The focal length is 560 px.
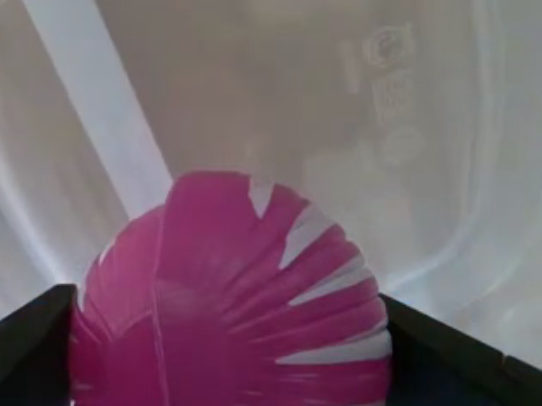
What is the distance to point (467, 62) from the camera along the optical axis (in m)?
0.12

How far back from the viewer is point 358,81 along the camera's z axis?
0.378 ft

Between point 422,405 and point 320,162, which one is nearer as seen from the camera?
point 422,405

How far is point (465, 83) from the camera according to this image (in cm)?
12.0

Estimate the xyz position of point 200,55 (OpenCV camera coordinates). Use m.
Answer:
(-0.014, -0.028, 0.107)

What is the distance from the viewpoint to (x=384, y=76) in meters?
0.12

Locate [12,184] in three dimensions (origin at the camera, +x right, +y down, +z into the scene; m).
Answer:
(-0.055, -0.004, 0.112)

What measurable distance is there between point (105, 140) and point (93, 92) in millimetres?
10

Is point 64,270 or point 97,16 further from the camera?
point 64,270

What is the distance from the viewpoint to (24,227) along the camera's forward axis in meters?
0.12

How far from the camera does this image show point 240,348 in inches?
3.18

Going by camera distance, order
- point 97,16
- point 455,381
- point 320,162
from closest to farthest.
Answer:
1. point 455,381
2. point 97,16
3. point 320,162

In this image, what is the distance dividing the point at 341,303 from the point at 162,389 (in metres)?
0.03

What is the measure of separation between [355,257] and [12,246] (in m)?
0.08

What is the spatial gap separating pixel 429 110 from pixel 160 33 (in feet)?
0.18

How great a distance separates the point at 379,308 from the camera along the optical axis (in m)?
0.09

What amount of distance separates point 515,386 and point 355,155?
0.06 metres

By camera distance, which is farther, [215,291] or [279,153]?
[279,153]

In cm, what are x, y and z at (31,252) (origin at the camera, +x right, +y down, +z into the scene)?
(-5.4, 1.1, 12.0)

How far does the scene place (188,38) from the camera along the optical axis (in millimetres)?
105

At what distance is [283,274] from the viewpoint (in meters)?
0.08

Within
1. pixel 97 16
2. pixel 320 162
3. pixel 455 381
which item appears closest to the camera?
pixel 455 381
